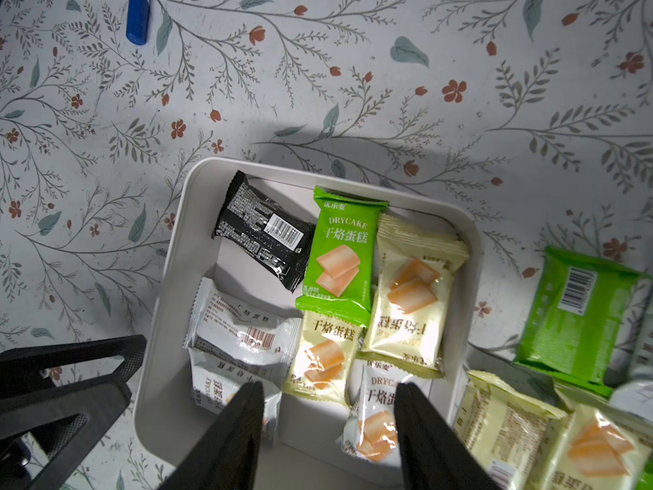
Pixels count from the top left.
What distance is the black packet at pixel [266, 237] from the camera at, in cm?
approximately 20.9 cm
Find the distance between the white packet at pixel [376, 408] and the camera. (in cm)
approximately 18.4 cm
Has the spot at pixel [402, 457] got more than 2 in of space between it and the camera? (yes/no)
yes
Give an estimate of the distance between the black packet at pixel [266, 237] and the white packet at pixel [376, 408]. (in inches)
approximately 5.3 in
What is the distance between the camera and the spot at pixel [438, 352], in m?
approximately 0.169 m
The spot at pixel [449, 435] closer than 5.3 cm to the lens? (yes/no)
no
